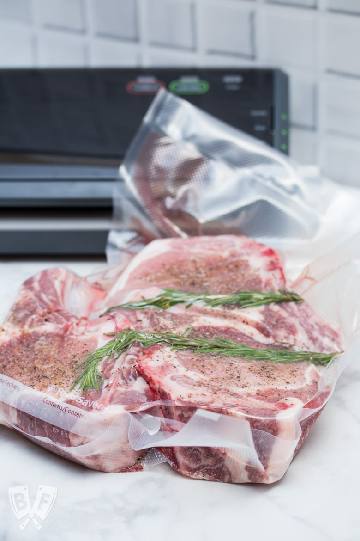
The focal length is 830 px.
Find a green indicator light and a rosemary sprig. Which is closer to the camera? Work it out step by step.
Green indicator light: pixel (189, 86), depth ≈ 82.6 cm
Rosemary sprig: pixel (188, 342), depth ≈ 51.5 cm
Depths: 51.5 < 82.6
Answer: rosemary sprig
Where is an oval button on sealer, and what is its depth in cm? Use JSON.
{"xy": [144, 85], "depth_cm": 83.1}
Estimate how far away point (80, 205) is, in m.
0.725
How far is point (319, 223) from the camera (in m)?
0.699
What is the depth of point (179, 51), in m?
0.907
